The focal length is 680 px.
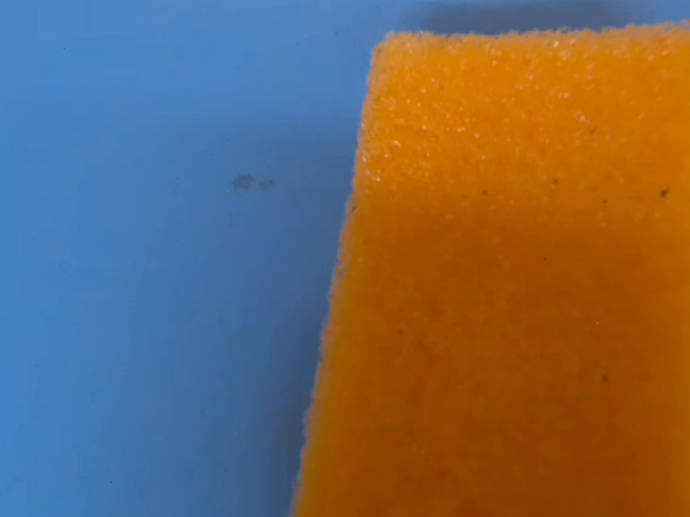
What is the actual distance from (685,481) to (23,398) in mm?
133

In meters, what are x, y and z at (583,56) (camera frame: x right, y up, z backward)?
(0.051, 0.040, -0.139)

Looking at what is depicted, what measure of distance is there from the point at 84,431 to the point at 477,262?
0.292ft

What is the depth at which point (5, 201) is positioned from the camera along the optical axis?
6.83 inches

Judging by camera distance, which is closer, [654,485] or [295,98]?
[654,485]

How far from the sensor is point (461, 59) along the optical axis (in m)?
0.147

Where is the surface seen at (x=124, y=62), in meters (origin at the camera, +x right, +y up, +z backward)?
(-0.057, 0.048, -0.184)

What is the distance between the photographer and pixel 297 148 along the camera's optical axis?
0.170 m

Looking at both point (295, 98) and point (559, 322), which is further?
point (295, 98)

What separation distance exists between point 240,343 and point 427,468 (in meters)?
0.054

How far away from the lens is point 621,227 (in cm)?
12.6

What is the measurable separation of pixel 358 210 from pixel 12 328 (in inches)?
3.26

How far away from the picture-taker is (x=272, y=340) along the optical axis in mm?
154

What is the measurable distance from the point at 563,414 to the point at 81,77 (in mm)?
143

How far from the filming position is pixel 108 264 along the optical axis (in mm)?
165

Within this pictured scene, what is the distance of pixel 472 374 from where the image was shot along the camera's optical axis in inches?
4.86

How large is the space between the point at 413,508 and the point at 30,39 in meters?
0.152

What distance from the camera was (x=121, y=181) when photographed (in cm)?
17.2

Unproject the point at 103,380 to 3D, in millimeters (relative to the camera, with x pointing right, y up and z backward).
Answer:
(-51, -24, -156)

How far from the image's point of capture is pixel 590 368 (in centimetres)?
11.9
